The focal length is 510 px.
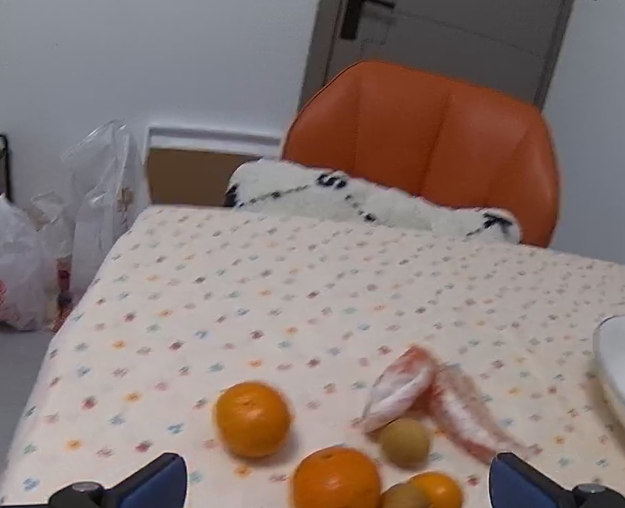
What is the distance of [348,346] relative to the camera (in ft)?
1.154

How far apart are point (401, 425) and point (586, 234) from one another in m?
1.496

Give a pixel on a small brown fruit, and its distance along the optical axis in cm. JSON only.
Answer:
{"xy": [406, 443], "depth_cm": 25.1}

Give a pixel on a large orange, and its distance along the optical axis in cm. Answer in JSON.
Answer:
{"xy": [337, 491], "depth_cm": 20.1}

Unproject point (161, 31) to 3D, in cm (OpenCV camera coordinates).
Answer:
(-49.2, -74.2, 152.6)

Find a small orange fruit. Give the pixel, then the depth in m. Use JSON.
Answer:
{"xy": [440, 495], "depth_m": 0.222}

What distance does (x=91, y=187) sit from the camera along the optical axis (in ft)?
4.872

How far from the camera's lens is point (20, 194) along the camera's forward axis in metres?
1.679

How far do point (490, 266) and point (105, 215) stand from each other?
1.245 meters

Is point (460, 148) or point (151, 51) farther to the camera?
point (151, 51)

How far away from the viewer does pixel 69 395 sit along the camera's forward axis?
0.263m

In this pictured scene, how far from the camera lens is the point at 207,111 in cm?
167.3

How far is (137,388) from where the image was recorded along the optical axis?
28.0 centimetres

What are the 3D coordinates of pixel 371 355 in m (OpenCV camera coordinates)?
(0.041, 0.070, 0.346)

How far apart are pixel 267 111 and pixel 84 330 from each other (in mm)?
1488

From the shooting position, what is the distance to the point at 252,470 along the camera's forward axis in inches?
9.49

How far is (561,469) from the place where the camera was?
0.882 feet

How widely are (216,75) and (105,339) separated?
1.475m

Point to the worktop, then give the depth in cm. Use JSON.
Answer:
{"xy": [278, 305], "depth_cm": 38.6}

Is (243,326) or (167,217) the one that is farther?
(167,217)

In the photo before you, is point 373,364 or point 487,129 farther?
point 487,129
